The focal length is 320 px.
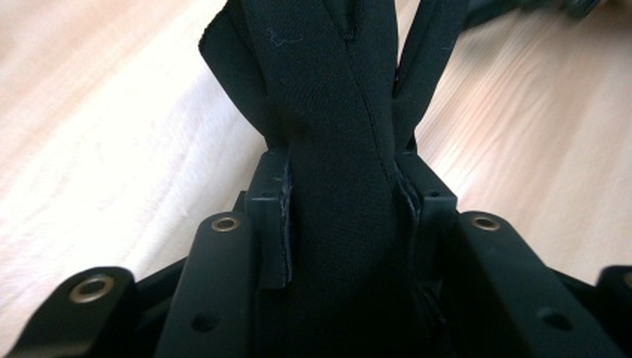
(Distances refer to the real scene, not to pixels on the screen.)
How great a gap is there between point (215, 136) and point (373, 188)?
10.1 cm

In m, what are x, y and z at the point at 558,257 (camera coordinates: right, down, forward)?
(0.133, 0.043, 0.176)

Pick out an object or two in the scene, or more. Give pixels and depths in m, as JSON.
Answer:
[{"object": "glove", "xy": [328, 90], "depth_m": 0.092}]

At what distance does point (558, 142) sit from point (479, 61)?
2.71 inches

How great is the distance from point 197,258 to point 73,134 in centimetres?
13.1

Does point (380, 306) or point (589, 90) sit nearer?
point (380, 306)

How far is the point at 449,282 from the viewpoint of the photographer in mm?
80

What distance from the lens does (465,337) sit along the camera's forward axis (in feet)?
0.225

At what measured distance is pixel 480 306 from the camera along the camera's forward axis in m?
0.061

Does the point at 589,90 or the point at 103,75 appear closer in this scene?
the point at 103,75

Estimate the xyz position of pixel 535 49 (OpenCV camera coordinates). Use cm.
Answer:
(14.6, -8.6, 21.4)

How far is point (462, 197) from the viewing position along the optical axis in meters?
0.176

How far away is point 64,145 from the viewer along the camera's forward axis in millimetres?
150

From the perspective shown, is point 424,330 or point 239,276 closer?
point 239,276

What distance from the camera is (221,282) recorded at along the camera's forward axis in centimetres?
5.8

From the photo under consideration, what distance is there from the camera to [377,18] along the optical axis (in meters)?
0.093

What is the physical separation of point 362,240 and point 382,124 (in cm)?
3.4

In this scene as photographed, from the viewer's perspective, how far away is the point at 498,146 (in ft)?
0.618
